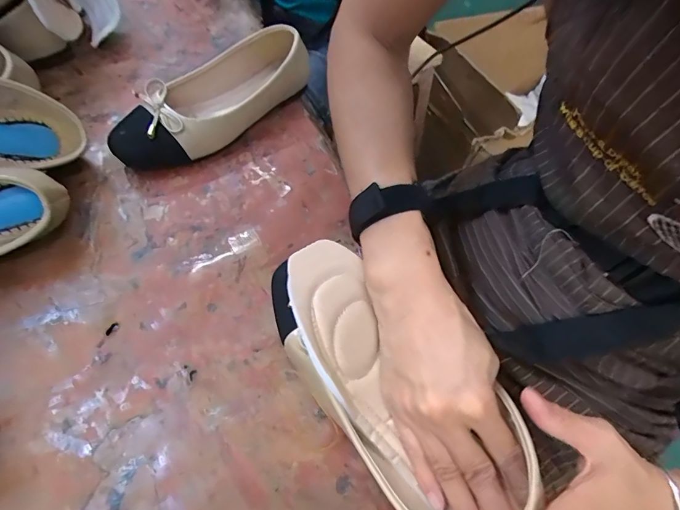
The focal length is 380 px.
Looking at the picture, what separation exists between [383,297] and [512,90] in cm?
120.1

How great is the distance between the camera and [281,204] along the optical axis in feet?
1.259

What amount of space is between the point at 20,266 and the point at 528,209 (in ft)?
1.452

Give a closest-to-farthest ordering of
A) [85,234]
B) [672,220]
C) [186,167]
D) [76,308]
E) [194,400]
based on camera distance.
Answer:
[672,220] → [194,400] → [76,308] → [85,234] → [186,167]

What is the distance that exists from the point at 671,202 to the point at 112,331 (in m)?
0.384

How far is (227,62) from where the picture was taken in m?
0.438

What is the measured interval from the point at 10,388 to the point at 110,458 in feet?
0.319

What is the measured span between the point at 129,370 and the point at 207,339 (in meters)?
0.060

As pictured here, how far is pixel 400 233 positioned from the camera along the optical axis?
0.266 m

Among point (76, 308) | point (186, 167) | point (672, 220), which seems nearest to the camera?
point (672, 220)

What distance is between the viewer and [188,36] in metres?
0.517

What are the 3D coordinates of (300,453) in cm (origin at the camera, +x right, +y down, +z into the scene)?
(-2.8, 13.8, 26.6)

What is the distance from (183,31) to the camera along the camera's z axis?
527 mm

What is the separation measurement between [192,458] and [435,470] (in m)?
0.162

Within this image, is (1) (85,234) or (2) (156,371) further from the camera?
(1) (85,234)

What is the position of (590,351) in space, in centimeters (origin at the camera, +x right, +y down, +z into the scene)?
(19.3, 7.4, 29.4)

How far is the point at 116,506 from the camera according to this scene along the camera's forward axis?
24.6cm

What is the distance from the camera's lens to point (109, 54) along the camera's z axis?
497mm

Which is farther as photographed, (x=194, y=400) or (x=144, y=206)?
(x=144, y=206)

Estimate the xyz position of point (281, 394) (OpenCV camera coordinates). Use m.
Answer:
(-0.044, 0.105, 0.287)

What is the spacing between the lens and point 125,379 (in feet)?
0.945

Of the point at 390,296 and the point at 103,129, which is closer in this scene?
the point at 390,296

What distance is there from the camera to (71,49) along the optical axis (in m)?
0.490
